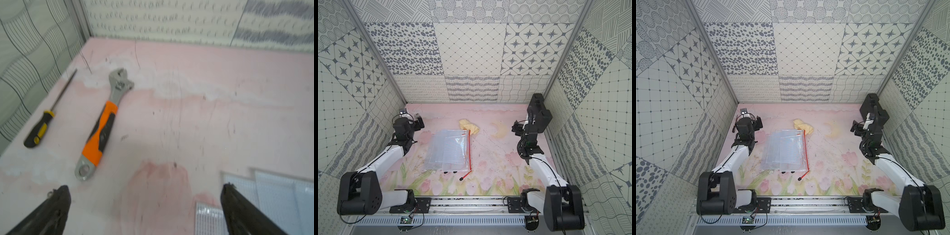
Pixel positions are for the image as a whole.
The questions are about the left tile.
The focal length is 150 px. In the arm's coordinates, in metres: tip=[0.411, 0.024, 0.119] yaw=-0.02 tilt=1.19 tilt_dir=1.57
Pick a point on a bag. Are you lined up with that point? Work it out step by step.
Bag: at (308, 205)
Where the gripper would land if lowered vertically: (150, 219)
Error right in the picture: about 0.175 m
Error up in the picture: about 0.009 m
Picture right, in the arm's axes = (cos(yaw), sin(yaw)) = (cos(-0.02), sin(-0.02)) = (1.000, -0.020)
Picture up, in the arm's axes = (-sin(yaw), cos(yaw)) = (0.020, 1.000)
Move = error right * picture right + error up * picture up = 0.175 * (1.000, -0.020) + 0.009 * (0.020, 1.000) = (0.175, 0.005) m
Target = tip + move = (0.411, 0.024) + (0.175, 0.005) = (0.586, 0.029) m
Length of the move = sqrt(0.175^2 + 0.005^2) = 0.175 m
Lined up (within 0.02 m)? 0.175 >= 0.02, so no
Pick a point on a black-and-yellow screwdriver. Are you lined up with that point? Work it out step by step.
Black-and-yellow screwdriver: at (44, 128)
Where the gripper would land if lowered vertically: (150, 219)
Error right in the picture: about -0.163 m
Error up in the picture: about 0.109 m
Picture right, in the arm's axes = (cos(yaw), sin(yaw)) = (cos(-0.02), sin(-0.02)) = (1.000, -0.020)
Picture up, in the arm's axes = (-sin(yaw), cos(yaw)) = (0.020, 1.000)
Move = error right * picture right + error up * picture up = -0.163 * (1.000, -0.020) + 0.109 * (0.020, 1.000) = (-0.161, 0.112) m
Target = tip + move = (0.411, 0.024) + (-0.161, 0.112) = (0.250, 0.136) m
Length of the move = sqrt((-0.161)^2 + 0.112^2) = 0.196 m
Lined up (within 0.02 m)? 0.196 >= 0.02, so no
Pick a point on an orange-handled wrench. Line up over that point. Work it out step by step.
Orange-handled wrench: at (104, 125)
Where the gripper would land if lowered vertically: (150, 219)
Error right in the picture: about -0.067 m
Error up in the picture: about 0.108 m
Picture right, in the arm's axes = (cos(yaw), sin(yaw)) = (cos(-0.02), sin(-0.02)) = (1.000, -0.020)
Picture up, in the arm's axes = (-sin(yaw), cos(yaw)) = (0.020, 1.000)
Move = error right * picture right + error up * picture up = -0.067 * (1.000, -0.020) + 0.108 * (0.020, 1.000) = (-0.065, 0.109) m
Target = tip + move = (0.411, 0.024) + (-0.065, 0.109) = (0.346, 0.133) m
Length of the move = sqrt((-0.065)^2 + 0.109^2) = 0.127 m
Lined up before moving (within 0.02 m)? 0.127 >= 0.02, so no
